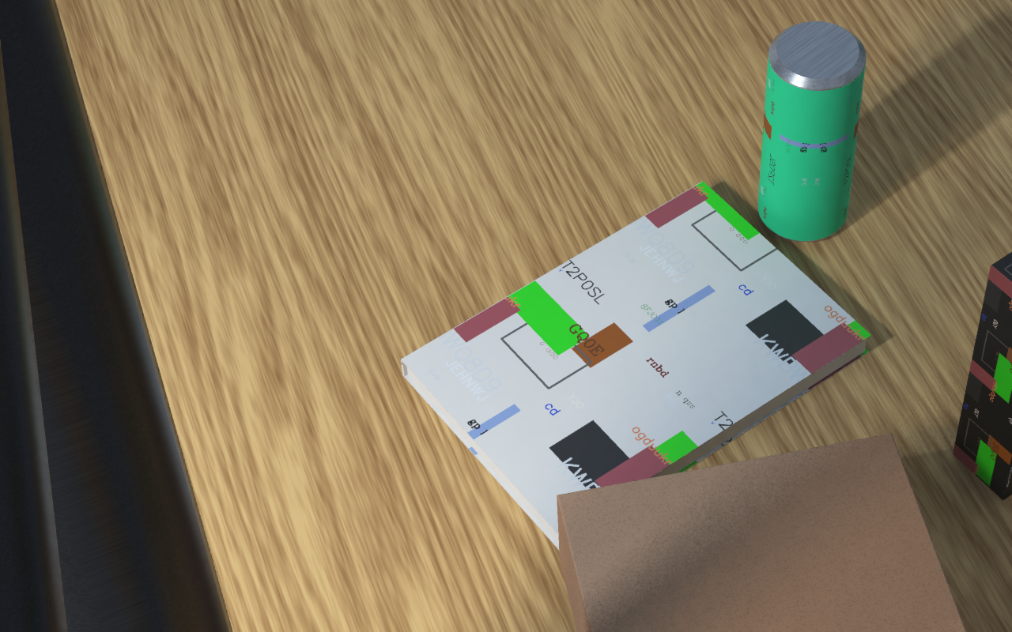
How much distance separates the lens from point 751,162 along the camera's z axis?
1.314 metres

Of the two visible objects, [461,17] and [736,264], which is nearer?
[736,264]

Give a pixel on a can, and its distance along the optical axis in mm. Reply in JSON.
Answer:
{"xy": [809, 129], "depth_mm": 1194}

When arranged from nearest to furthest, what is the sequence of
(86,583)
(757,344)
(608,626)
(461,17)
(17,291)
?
(17,291) < (86,583) < (608,626) < (757,344) < (461,17)

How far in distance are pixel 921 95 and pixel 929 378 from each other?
220mm

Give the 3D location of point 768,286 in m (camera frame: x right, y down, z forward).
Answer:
(0.149, -0.017, 1.232)

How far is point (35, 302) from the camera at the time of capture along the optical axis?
642 millimetres

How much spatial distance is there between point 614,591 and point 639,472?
0.114 metres

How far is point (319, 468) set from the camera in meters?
1.186

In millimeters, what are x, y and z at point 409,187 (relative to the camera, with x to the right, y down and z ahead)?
(-58, -78, 1314)

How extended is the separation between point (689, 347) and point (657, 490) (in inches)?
5.44

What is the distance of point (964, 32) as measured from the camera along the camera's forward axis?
1.376m

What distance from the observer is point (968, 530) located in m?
1.143

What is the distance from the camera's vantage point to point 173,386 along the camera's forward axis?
4.023ft

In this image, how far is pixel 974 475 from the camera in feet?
3.820

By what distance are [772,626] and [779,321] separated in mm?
231

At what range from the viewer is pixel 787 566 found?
3.478ft
